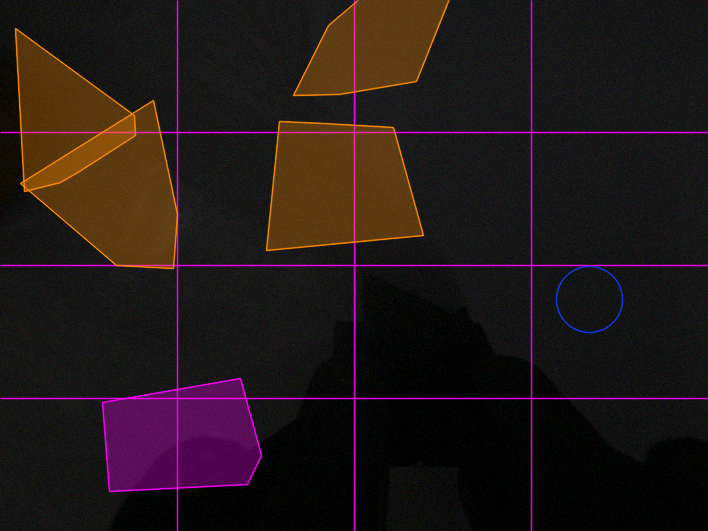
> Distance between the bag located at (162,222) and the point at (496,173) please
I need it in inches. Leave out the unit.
4.2
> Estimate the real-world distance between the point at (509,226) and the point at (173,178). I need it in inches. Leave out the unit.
4.3
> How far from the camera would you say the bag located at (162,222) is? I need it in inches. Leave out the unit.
5.9
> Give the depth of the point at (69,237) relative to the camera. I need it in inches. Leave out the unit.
5.9
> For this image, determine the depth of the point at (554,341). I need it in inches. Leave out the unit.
5.8
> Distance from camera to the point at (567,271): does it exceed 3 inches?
Yes
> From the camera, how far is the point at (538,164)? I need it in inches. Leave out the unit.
6.0
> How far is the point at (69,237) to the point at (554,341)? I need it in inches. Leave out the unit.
6.1
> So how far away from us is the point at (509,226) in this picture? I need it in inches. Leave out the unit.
6.0
